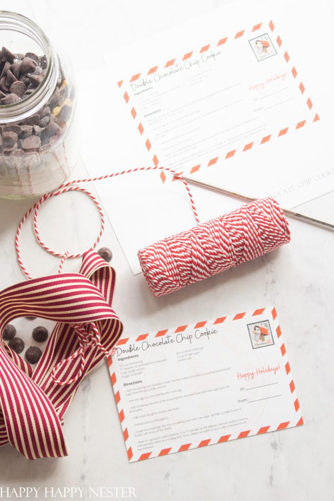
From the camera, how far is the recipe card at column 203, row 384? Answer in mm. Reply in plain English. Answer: 548mm.
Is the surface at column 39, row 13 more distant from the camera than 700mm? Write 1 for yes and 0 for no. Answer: 0
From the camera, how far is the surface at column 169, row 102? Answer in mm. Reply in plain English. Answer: I'd say 577mm.
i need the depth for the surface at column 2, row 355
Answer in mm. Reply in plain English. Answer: 527mm, roughly.
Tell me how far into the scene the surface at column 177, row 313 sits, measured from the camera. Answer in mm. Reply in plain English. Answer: It's roughly 556mm from the lens.
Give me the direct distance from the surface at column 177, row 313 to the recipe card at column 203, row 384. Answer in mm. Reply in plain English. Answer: That's roughly 57mm.
